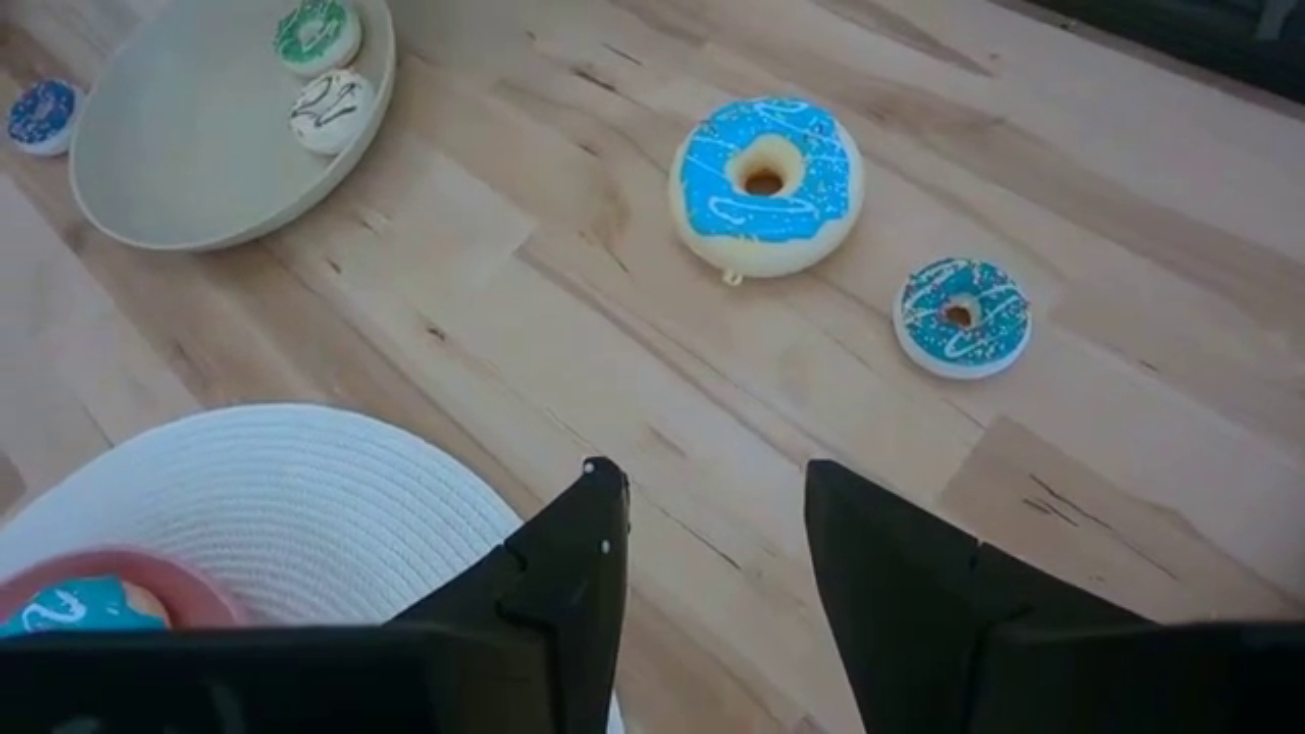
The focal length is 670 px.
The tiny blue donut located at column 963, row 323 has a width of 49 mm.
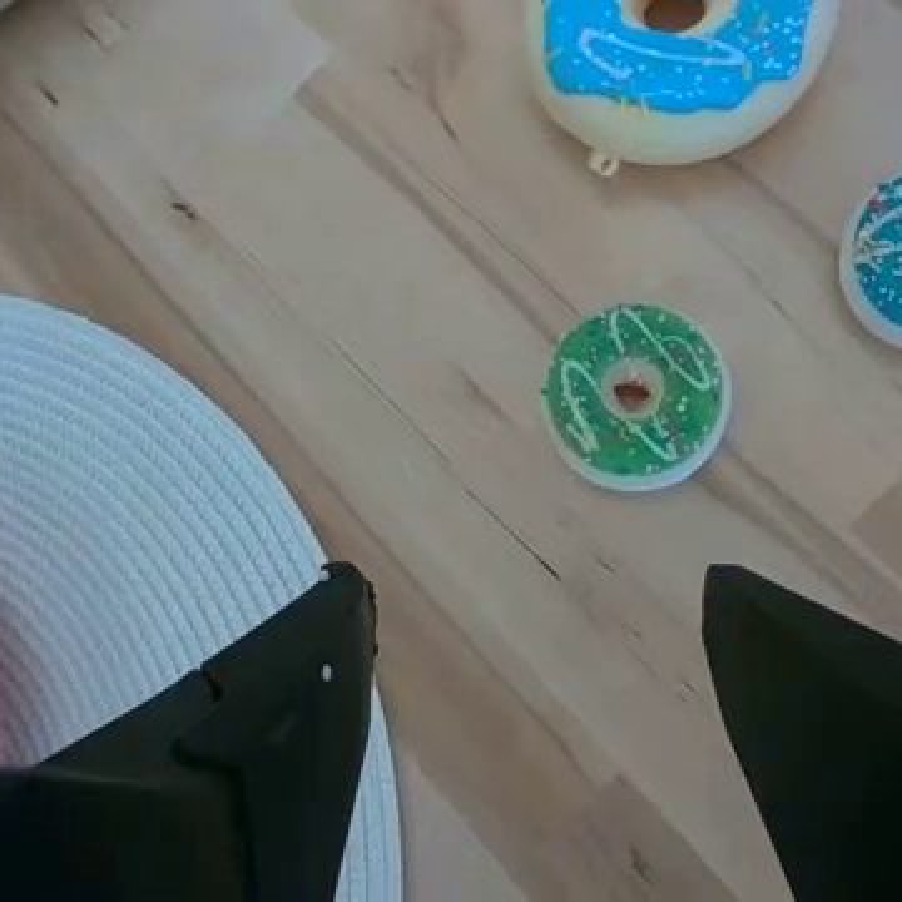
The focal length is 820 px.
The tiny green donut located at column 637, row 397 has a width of 48 mm.
